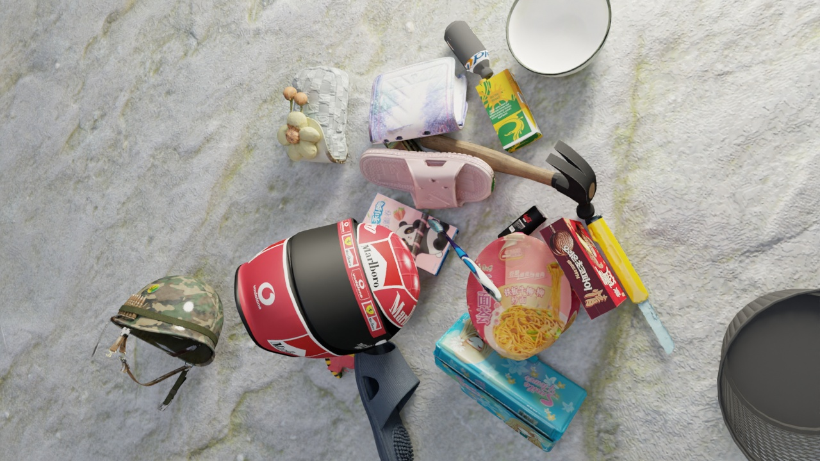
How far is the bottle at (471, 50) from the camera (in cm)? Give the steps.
Edge pixels: (449, 24), (489, 77)
Actual size ~ 11.0 cm
Apparent size = sqrt((489 - 449)**2 + (77 - 24)**2) = 66 px
Focal length ~ 590 px
Depth = focal length * actual size / apparent size = 590 * 11.0 / 66 = 98.3 cm
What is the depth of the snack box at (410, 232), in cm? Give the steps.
Edge pixels: (367, 212), (448, 253)
Actual size ~ 15.3 cm
Apparent size = sqrt((448 - 367)**2 + (253 - 212)**2) = 91 px
Depth = focal length * actual size / apparent size = 590 * 15.3 / 91 = 99.2 cm
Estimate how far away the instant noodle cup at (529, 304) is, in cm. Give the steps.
Edge pixels: (487, 245), (548, 347)
Actual size ~ 17.9 cm
Apparent size = sqrt((548 - 487)**2 + (347 - 245)**2) = 119 px
Depth = focal length * actual size / apparent size = 590 * 17.9 / 119 = 88.7 cm
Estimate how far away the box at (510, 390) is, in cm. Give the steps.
Edge pixels: (442, 335), (570, 423)
Actual size ~ 24.6 cm
Apparent size = sqrt((570 - 442)**2 + (423 - 335)**2) = 155 px
Depth = focal length * actual size / apparent size = 590 * 24.6 / 155 = 93.6 cm
